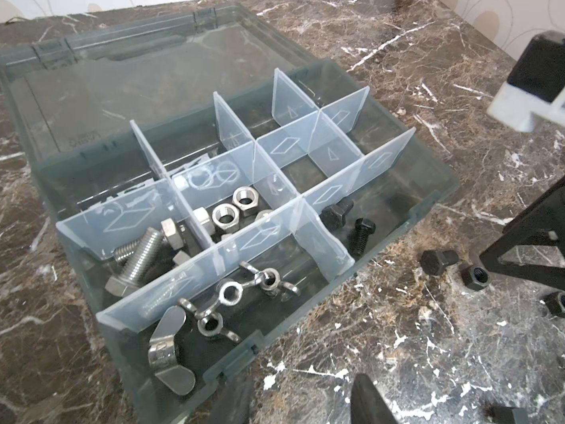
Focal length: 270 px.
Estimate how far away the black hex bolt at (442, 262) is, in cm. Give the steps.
True size ≈ 3.5 cm
Endpoints: (420, 262), (456, 262)
Apparent size = 456 - 420 = 36 px
Depth = focal length × true size / apparent size = 270 × 3.5 / 36 = 26.2 cm
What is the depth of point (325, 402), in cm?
19.8
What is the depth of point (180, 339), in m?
0.194
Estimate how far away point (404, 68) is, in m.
0.410
